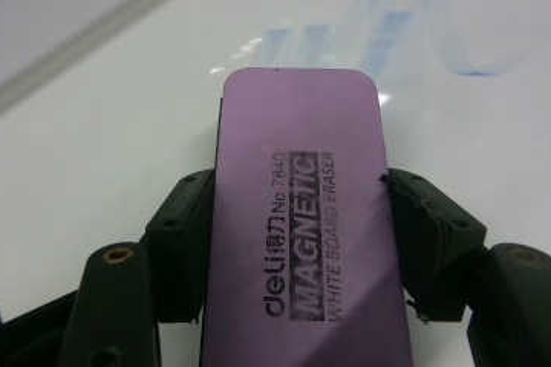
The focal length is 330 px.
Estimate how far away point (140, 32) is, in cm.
17.1
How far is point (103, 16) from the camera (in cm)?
19.2
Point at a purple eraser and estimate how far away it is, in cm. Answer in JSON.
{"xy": [305, 308], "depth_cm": 7.5}
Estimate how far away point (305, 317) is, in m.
0.074
